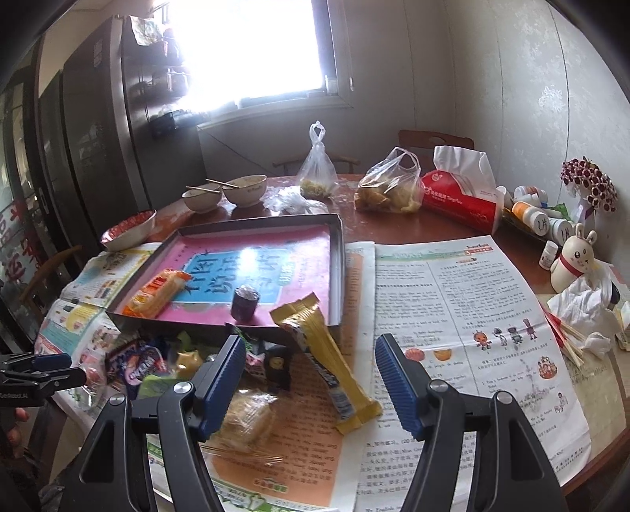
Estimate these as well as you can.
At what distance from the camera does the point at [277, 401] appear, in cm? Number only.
18.4
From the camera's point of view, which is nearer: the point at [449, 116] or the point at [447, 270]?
point at [447, 270]
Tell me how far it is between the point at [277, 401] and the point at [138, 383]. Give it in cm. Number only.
13.7
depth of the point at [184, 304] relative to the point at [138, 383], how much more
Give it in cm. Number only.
10.7
